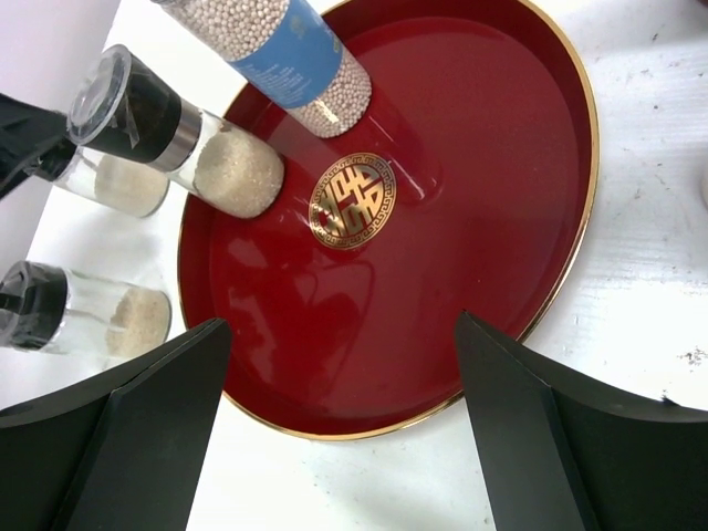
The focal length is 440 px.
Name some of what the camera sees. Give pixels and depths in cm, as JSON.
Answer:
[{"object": "blue-labelled jar", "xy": [294, 49], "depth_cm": 24.8}, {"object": "black-lidded jar", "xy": [177, 144], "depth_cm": 26.5}]

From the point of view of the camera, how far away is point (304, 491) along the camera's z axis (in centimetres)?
26.1

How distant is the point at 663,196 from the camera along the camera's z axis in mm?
199

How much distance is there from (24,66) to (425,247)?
690 millimetres

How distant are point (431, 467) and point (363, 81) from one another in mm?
246

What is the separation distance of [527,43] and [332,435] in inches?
9.64

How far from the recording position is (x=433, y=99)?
281mm

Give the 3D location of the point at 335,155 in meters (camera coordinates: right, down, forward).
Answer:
(-0.015, -0.082, 0.314)

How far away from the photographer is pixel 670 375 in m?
0.181

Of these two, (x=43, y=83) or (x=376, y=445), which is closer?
(x=376, y=445)

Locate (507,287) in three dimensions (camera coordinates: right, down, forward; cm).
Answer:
(7.8, 0.9, 22.3)

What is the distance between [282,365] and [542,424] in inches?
9.12

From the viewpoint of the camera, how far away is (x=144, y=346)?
0.359 meters

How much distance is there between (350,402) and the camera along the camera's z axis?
0.256 m

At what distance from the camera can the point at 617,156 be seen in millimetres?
214

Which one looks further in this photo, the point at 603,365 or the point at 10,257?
the point at 10,257

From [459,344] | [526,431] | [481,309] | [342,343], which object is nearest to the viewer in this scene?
[526,431]

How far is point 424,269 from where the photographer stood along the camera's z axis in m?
0.252
